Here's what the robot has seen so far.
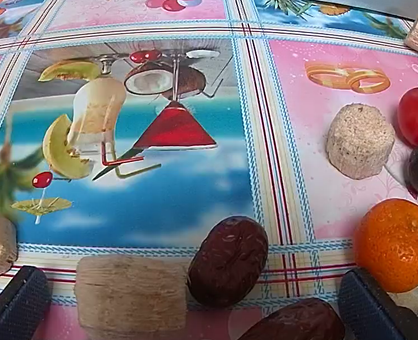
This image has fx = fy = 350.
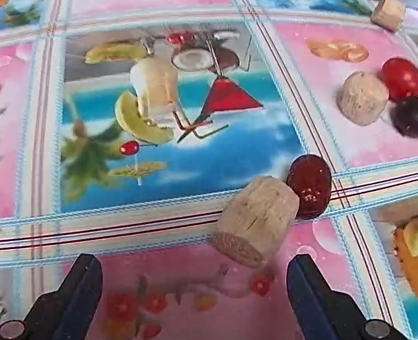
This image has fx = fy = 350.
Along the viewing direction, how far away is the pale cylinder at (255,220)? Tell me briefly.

About 4.9 inches from the camera.

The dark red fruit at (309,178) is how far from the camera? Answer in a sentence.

I'd estimate 5.8 inches.

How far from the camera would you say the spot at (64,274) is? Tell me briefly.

Estimated at 5.0 inches.

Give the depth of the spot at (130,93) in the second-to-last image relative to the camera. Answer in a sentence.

It's 6.6 inches away.

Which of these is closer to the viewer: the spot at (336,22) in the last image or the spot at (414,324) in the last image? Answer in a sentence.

The spot at (414,324) in the last image is in front.

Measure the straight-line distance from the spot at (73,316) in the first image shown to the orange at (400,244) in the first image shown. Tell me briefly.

~4.4 inches

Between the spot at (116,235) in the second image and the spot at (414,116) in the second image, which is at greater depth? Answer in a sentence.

It would be the spot at (414,116) in the second image.

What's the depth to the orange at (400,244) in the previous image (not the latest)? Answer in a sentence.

The depth is 3.9 inches.

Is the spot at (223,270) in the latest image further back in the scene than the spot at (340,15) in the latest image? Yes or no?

no

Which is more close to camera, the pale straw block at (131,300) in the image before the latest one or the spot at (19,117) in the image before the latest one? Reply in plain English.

The pale straw block at (131,300) in the image before the latest one, I think.

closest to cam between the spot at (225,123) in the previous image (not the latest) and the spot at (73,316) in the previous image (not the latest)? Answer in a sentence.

It looks like the spot at (73,316) in the previous image (not the latest) is nearer.

